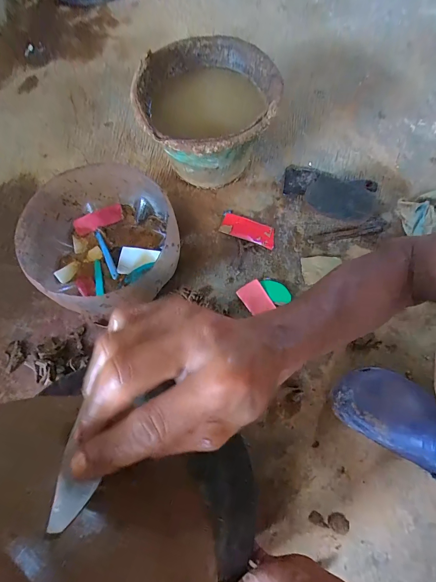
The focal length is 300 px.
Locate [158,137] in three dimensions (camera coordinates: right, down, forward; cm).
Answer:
(-9.4, -24.4, 47.9)

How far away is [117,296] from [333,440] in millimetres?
405

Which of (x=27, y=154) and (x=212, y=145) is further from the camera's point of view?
(x=27, y=154)

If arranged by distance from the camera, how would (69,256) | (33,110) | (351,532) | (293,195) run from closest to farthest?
(351,532) → (69,256) → (293,195) → (33,110)

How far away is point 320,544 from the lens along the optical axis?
0.434 meters

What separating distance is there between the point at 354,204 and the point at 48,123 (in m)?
0.711

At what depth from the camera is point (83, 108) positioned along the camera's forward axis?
0.723m

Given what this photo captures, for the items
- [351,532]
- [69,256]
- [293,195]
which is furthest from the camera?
[293,195]

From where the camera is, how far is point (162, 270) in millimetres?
466

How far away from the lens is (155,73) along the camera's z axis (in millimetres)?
630

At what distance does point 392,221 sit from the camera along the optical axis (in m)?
0.603

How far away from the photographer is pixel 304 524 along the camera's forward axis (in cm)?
44.3

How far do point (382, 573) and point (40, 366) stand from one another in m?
0.598

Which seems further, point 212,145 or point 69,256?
point 69,256

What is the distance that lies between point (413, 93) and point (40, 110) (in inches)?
35.97

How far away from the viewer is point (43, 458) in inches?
6.64

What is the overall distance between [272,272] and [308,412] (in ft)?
0.822

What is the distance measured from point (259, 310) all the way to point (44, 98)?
2.345 feet

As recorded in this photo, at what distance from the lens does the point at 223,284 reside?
0.567 metres

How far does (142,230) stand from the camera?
58.3 cm

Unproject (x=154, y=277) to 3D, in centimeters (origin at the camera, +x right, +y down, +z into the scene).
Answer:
(-9.6, -2.0, 45.7)

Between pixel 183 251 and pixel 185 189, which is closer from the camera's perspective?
pixel 183 251

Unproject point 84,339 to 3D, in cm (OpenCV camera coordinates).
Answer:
(-23.5, 8.6, 53.2)
